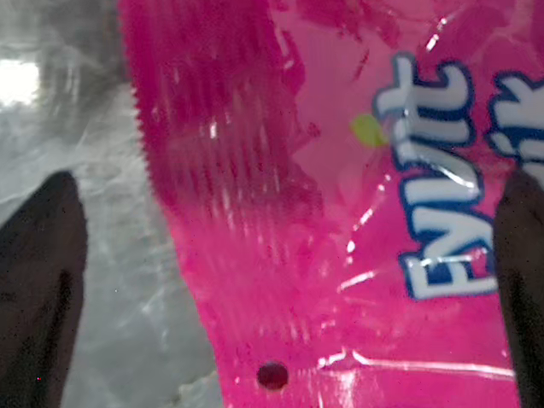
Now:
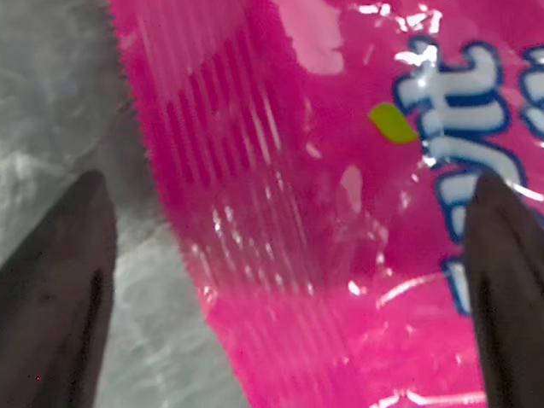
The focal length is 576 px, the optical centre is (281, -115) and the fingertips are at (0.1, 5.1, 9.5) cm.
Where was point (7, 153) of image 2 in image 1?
[62, 45]
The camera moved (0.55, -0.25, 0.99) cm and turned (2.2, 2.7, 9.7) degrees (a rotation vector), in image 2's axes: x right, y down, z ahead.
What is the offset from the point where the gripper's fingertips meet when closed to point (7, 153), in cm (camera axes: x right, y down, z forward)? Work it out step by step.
Same point in image 1: (62, 45)
Lens distortion: small
With the camera's turn undone = (62, 45) rotated by (-2.2, -2.7, -9.7) degrees = (61, 110)
Shift in x = 61 - 7 = 54 px
Pixels from centre = 61 - 281 = -220 px
Depth = (focal length * move right - pixels from centre * move ahead) / shift = (576 * 0.55 - (-220) * 0.99) / 54 = (316.8 - (-217.8)) / 54 = 534.6 / 54 = 9.9 cm
Right of the camera ~ -4.7 cm
Down from the camera ~ 4.3 cm
Offset = (right, down, depth) - fingertips = (-4.7, 4.3, 9.9) - (0.1, 5.1, 9.5) = (-4.8, -0.8, 0.4) cm
Between the fingers? maybe
